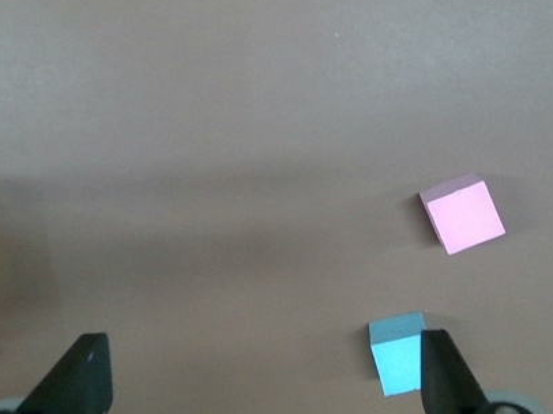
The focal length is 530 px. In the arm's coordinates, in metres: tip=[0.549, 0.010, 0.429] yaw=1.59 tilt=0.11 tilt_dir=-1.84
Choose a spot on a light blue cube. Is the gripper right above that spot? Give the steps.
Light blue cube: pixel (397, 349)
Going straight down, the gripper lands at: (327, 166)
Error right in the picture ≈ 0.074 m
Error up in the picture ≈ -0.189 m
Picture right, in the arm's axes = (cos(yaw), sin(yaw)) = (cos(1.59), sin(1.59)) = (-0.019, 1.000)
Picture up, in the arm's axes = (-sin(yaw), cos(yaw)) = (-1.000, -0.019)
Move = error right × picture right + error up × picture up = 0.074 × (-0.019, 1.000) + (-0.189) × (-1.000, -0.019) = (0.188, 0.078) m
Goal = tip + move = (0.549, 0.010) + (0.188, 0.078) = (0.737, 0.088) m
Length of the move = √(0.188² + 0.078²) = 0.204 m
Lined up (within 0.02 m)? 0.204 ≥ 0.02, so no
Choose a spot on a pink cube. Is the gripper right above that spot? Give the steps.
Pink cube: pixel (459, 206)
Going straight down, the gripper lands at: (327, 166)
Error right in the picture ≈ 0.136 m
Error up in the picture ≈ -0.035 m
Picture right, in the arm's axes = (cos(yaw), sin(yaw)) = (cos(1.59), sin(1.59)) = (-0.019, 1.000)
Picture up, in the arm's axes = (-sin(yaw), cos(yaw)) = (-1.000, -0.019)
Move = error right × picture right + error up × picture up = 0.136 × (-0.019, 1.000) + (-0.035) × (-1.000, -0.019) = (0.032, 0.137) m
Goal = tip + move = (0.549, 0.010) + (0.032, 0.137) = (0.581, 0.147) m
Length of the move = √(0.032² + 0.137²) = 0.141 m
Lined up (within 0.02 m)? 0.141 ≥ 0.02, so no
